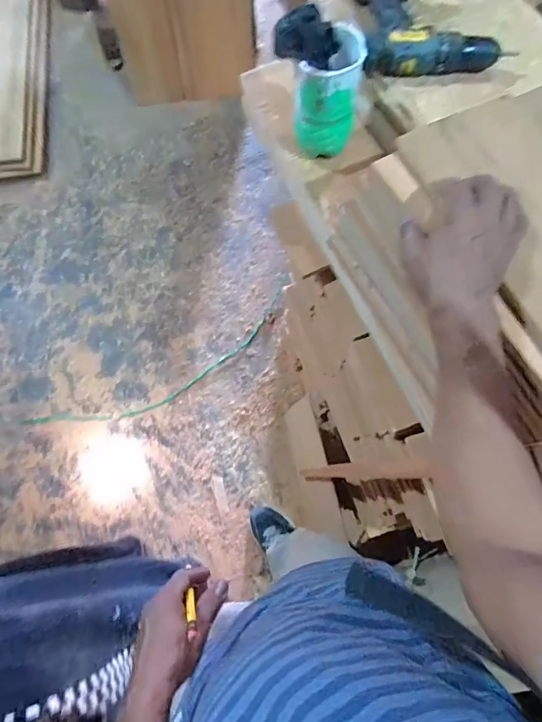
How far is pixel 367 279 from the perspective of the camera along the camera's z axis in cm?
57.0

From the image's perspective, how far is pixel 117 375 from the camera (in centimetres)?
137.9

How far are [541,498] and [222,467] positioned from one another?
1070 mm

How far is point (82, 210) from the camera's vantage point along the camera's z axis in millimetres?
1499

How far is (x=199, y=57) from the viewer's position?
4.743ft

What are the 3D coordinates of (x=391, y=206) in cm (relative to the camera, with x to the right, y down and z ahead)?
(13.4, -17.2, 45.3)

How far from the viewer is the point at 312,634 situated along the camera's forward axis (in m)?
0.387

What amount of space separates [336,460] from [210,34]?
4.811 feet

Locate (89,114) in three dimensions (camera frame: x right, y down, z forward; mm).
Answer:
(-694, -940, 1544)

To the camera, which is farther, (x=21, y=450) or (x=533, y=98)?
(x=21, y=450)

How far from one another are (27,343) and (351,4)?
1.308m

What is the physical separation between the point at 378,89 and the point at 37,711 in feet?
2.923

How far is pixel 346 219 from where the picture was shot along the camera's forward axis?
556 mm

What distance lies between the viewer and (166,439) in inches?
52.65

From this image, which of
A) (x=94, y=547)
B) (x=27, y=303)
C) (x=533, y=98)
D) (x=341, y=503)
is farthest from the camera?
(x=27, y=303)

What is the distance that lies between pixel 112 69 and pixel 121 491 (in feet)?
5.118

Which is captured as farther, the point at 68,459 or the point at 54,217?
the point at 54,217

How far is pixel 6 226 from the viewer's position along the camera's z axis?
146.1 centimetres

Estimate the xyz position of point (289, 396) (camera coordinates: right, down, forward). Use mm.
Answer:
(60, 114, 1368)

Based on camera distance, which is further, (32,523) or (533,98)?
(32,523)

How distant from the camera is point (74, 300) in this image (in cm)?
143.4

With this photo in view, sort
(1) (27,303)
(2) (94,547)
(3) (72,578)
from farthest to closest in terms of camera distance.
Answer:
(1) (27,303), (2) (94,547), (3) (72,578)

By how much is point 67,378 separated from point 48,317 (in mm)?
230
